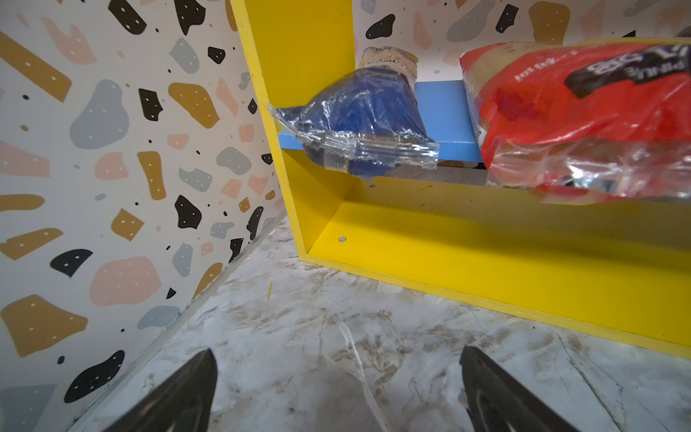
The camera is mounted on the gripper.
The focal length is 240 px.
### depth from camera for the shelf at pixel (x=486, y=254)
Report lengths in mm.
approximately 258 millimeters

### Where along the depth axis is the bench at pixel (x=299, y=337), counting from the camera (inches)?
approximately 8.7 inches

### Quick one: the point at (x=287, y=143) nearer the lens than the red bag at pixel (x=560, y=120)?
no

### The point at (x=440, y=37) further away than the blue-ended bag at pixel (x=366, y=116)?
yes

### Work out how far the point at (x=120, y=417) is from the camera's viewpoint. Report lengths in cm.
approximately 18.8 centimeters

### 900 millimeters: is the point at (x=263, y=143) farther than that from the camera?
no

